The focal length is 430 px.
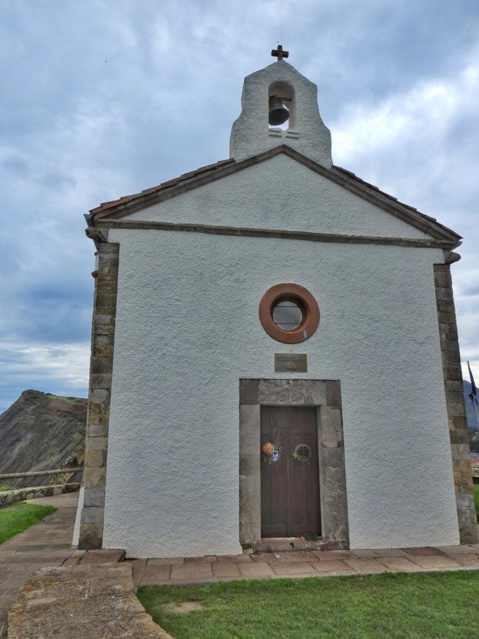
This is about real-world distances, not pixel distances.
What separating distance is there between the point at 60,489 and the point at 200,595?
26.4 ft

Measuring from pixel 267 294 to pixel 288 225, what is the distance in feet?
4.24

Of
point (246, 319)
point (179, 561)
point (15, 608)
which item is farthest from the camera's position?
point (246, 319)

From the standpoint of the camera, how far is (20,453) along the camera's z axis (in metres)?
16.3

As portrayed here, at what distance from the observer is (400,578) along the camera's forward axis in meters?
5.04

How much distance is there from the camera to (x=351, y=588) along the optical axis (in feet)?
15.5

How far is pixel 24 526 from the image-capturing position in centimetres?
742

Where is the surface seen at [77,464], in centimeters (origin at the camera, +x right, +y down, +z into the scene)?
(-478, 428, 1260)

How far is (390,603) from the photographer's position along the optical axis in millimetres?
4293

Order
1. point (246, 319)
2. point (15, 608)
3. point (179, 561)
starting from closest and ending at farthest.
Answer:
1. point (15, 608)
2. point (179, 561)
3. point (246, 319)

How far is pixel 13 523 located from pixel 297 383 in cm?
566

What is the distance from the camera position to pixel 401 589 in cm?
470

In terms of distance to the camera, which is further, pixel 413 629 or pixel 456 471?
pixel 456 471

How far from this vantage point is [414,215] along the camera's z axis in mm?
7578

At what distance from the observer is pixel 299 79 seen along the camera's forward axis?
26.7 ft

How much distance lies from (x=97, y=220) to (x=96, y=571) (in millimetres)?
4816

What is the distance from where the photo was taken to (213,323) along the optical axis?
6.59 meters

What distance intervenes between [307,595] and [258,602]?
57 centimetres

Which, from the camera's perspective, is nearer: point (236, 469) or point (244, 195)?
point (236, 469)

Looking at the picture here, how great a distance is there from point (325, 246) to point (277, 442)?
330 cm

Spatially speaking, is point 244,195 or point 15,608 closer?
point 15,608

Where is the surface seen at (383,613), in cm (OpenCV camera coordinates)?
(138, 280, 408)

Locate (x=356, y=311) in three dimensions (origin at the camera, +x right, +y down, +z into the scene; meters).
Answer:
(1.92, -0.14, 7.04)
